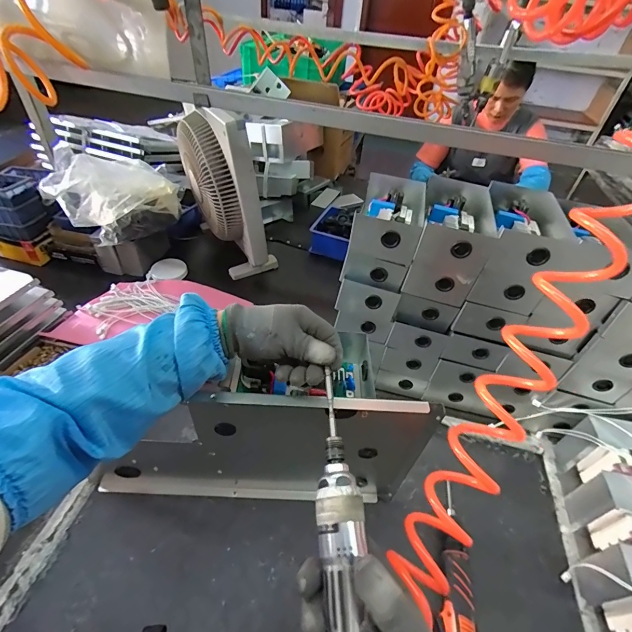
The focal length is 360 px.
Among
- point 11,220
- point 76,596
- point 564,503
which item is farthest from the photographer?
point 11,220

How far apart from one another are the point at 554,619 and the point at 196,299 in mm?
684

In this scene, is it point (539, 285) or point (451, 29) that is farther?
point (451, 29)

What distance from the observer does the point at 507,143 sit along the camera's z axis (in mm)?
427

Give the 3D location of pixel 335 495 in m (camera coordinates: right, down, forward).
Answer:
(0.017, 0.154, 0.310)

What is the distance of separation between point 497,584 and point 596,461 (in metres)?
0.29

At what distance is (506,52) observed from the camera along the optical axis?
2.712 ft

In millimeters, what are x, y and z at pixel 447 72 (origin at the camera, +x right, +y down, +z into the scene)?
(329, -611, 907)

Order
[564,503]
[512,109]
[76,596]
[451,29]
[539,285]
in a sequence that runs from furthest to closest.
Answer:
[512,109]
[451,29]
[564,503]
[76,596]
[539,285]

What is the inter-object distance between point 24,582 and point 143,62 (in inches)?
30.49

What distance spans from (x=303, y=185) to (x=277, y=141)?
0.20 meters

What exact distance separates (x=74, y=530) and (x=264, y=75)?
52.71 inches

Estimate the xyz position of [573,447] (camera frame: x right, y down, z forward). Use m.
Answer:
(0.510, 0.260, 0.716)

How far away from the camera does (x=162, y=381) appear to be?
364 millimetres

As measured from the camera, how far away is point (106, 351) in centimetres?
34.8

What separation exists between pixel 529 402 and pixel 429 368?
0.682 feet

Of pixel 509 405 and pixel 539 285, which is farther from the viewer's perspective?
pixel 509 405

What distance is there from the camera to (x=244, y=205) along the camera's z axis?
2.959ft

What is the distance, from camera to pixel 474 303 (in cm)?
61.0

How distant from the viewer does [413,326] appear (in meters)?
0.67

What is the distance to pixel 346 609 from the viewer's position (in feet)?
0.89

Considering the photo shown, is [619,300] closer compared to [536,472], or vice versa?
[619,300]

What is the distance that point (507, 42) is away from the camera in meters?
0.81
